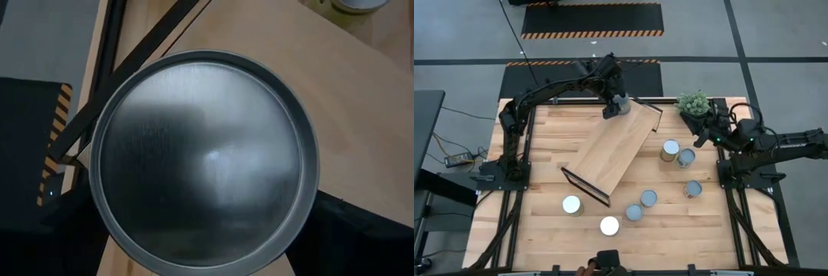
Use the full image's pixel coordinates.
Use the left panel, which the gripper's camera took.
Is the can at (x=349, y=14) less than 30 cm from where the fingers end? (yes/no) yes
